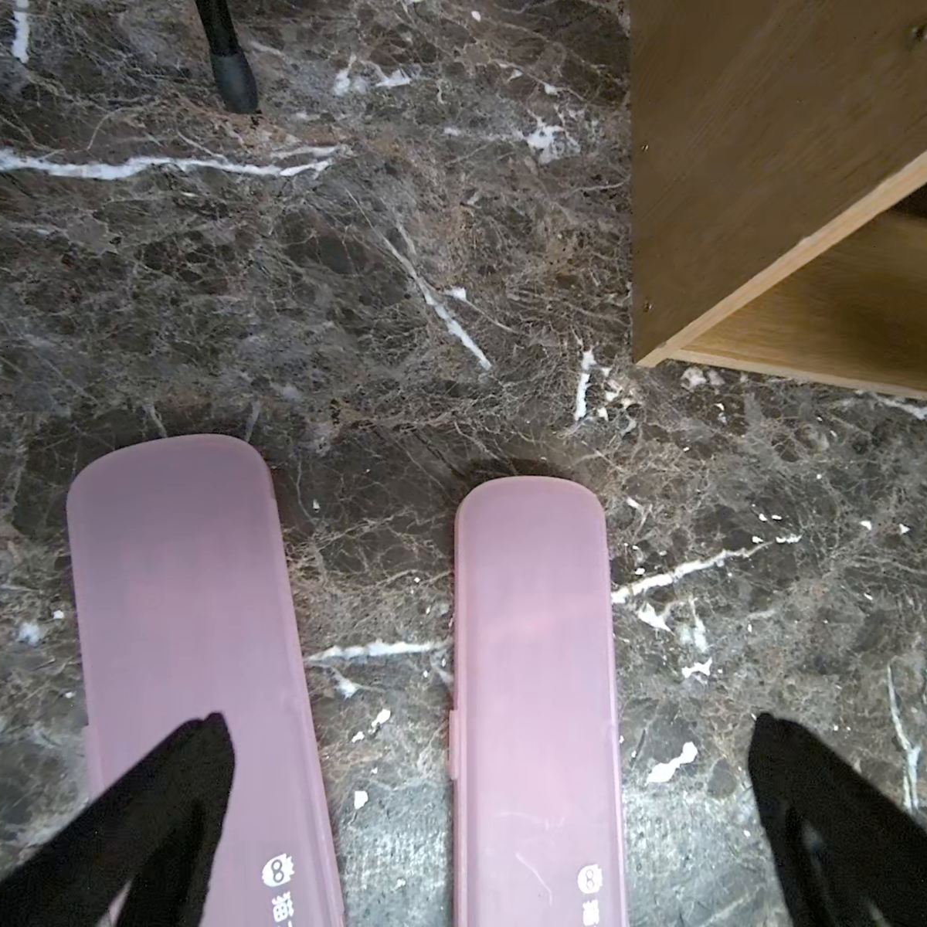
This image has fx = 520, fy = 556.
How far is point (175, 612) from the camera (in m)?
0.205
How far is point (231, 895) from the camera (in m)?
0.190
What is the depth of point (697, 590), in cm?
27.8
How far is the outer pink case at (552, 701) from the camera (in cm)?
23.7
